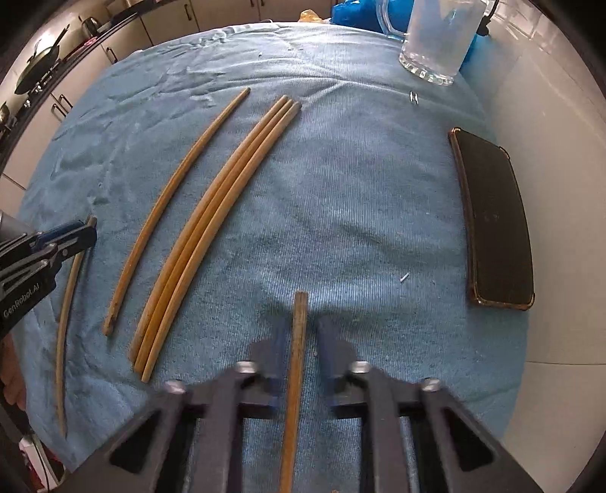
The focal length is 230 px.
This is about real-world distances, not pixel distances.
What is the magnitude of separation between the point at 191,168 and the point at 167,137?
2.21 inches

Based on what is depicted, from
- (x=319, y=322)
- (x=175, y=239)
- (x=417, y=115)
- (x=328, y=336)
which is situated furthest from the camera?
(x=417, y=115)

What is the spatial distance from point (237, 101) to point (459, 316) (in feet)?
0.815

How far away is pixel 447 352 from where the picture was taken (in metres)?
0.122

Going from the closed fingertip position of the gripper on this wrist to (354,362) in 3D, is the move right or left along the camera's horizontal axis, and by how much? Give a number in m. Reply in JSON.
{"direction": "right", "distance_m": 0.020}

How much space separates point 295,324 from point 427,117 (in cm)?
21.9

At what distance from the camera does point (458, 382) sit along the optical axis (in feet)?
0.378

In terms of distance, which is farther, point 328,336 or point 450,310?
point 450,310

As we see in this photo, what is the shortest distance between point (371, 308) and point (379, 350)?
0.087 ft

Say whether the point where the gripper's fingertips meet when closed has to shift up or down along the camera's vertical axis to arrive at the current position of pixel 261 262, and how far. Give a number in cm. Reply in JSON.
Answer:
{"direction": "up", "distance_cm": 3.6}

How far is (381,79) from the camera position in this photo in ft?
0.592

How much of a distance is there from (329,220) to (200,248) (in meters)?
0.082

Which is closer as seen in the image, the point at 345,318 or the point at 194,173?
the point at 345,318

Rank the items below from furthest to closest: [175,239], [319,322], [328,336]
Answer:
[175,239], [319,322], [328,336]

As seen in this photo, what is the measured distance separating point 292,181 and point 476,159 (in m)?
0.167

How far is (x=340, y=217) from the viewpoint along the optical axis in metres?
0.142

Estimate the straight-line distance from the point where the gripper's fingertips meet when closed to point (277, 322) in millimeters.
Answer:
13

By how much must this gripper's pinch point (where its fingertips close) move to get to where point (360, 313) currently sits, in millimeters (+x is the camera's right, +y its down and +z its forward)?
(35, -7, 1)

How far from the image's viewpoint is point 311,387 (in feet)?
0.394

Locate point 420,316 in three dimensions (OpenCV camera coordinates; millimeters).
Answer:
(76, 34, 128)

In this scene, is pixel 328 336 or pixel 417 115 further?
pixel 417 115

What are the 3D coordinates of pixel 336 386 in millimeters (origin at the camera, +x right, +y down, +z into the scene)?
(12, 41, 68)

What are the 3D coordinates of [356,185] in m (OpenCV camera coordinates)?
(0.040, -0.052, 0.150)

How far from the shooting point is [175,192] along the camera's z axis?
0.496 ft

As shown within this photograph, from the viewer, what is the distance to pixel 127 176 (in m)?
0.157

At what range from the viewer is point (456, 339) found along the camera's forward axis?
123 millimetres

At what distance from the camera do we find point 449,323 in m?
0.126
